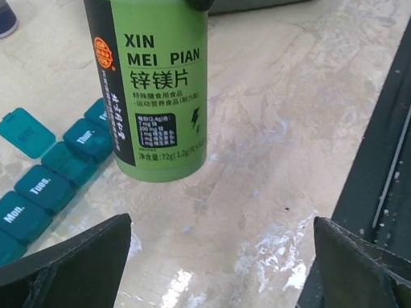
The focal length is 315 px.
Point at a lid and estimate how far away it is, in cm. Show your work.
Location: (26, 132)
Edge pixels: (15, 145), (36, 120)
Apparent size = sqrt((36 - 15)^2 + (145 - 120)^2) = 33 px
Real size ≈ 2.7 cm
Depth = focal length * real size / apparent size = 315 * 2.7 / 33 = 25.8 cm
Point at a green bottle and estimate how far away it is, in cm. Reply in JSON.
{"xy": [157, 77], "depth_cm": 12.5}
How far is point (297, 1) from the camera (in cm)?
41.8
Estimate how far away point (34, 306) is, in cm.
7.7
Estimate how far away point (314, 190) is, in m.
0.29
